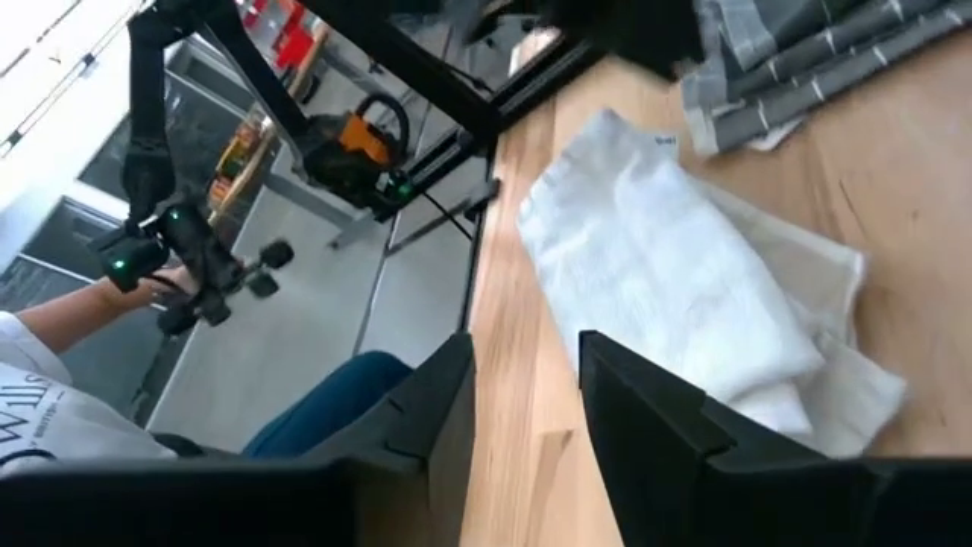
Check whether the towel at x=670, y=272 lies right of the TCP. (yes/no)
Answer: Yes.
Would moving the gripper 2.5 inches in its pointing direction leave it still before the towel at x=670, y=272? (yes/no)
Answer: Yes.
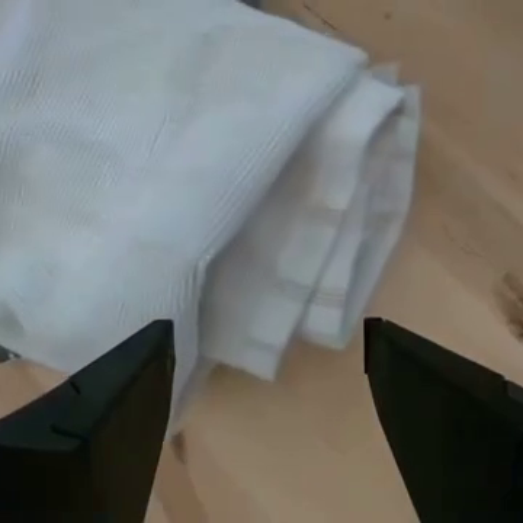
Check whether the towel at x=103, y=191 lies right of the TCP. (yes/no)
Answer: No.
Would moving the gripper 6 inches in its pointing direction leave it still before the towel at x=103, y=191? (yes/no)
Answer: No.
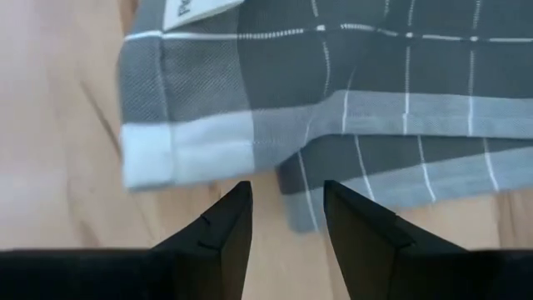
Check whether the light hem at x=191, y=154 lies right of the TCP. (yes/no)
Answer: No.
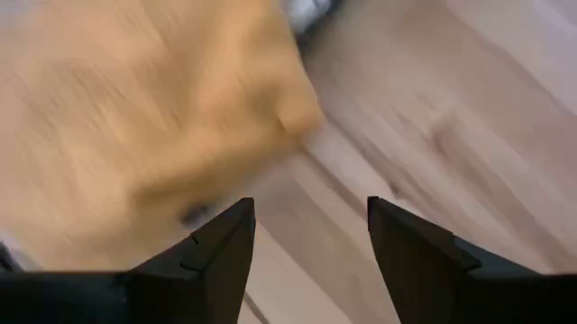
Check whether the towel at x=136, y=118 lies right of the TCP. (yes/no)
Answer: No.
